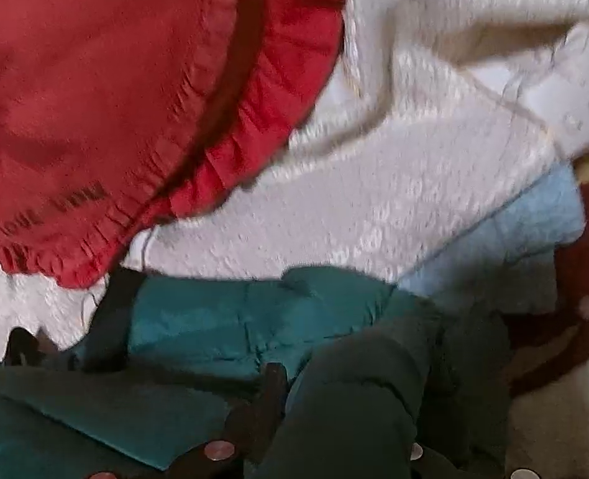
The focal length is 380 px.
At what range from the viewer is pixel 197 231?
25.2 centimetres

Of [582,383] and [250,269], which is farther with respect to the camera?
[250,269]

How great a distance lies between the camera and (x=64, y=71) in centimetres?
16.0

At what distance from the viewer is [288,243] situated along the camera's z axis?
0.227 metres

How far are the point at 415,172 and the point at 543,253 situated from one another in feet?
0.271

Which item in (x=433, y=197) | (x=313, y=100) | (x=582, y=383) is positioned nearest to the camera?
(x=582, y=383)

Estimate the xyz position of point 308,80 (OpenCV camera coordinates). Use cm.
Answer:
(0.8, -10.3, 23.2)

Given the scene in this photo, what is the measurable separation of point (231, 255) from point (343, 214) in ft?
0.242

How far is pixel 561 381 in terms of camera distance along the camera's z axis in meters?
0.139

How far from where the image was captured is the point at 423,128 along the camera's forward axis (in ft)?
0.712

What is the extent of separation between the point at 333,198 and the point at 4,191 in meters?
0.216

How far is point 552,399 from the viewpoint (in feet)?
0.442

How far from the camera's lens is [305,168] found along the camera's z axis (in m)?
0.246

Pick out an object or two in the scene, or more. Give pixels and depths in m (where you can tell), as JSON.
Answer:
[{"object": "jacket", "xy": [211, 324]}, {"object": "red heart-shaped frilled cushion", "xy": [74, 45], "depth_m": 0.154}]

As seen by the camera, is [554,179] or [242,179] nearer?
[554,179]

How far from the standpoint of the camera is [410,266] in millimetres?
185

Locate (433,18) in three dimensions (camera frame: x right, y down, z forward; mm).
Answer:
(79, -132, 187)

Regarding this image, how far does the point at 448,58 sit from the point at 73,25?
8.58 inches
